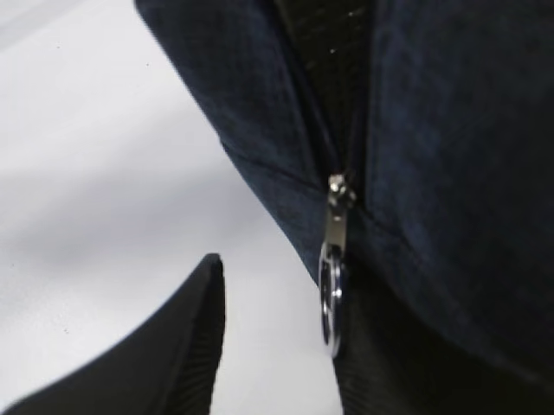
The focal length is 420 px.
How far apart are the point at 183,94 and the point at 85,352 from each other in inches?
6.96

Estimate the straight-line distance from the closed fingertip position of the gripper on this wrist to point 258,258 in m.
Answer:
0.084

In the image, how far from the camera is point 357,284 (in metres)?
0.097

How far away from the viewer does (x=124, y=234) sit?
0.775ft

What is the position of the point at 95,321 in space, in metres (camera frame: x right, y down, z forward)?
(-0.089, 0.063, 0.208)

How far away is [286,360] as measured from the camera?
0.172 meters

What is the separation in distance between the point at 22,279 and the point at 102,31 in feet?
0.806

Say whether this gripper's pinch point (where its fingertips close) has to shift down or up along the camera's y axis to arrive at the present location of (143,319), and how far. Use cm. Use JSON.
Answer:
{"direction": "down", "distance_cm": 3.5}

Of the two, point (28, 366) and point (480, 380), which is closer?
point (480, 380)

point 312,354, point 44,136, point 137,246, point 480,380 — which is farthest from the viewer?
point 44,136

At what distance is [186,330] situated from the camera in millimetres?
79

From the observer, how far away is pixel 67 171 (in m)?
0.283

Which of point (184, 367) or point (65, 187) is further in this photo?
point (65, 187)

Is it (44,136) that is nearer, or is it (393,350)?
(393,350)

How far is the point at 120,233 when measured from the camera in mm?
238

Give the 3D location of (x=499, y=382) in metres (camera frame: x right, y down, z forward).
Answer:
(0.032, 0.028, 0.063)

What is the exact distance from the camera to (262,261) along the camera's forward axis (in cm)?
20.2

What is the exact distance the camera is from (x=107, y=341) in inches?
7.86

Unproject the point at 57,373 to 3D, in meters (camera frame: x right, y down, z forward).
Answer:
(-0.102, 0.084, 0.197)

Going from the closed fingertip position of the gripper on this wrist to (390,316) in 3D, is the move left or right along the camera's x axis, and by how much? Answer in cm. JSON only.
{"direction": "right", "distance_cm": 2.3}

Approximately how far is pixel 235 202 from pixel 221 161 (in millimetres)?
34

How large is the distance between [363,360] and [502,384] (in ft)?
0.090

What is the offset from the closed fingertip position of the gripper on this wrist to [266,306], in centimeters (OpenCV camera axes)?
(-0.4, 2.6, 6.7)

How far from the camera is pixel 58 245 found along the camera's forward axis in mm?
245

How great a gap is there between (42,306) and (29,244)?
0.157 ft

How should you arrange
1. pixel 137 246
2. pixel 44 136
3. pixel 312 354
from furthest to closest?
1. pixel 44 136
2. pixel 137 246
3. pixel 312 354

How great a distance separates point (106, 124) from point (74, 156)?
1.27 inches
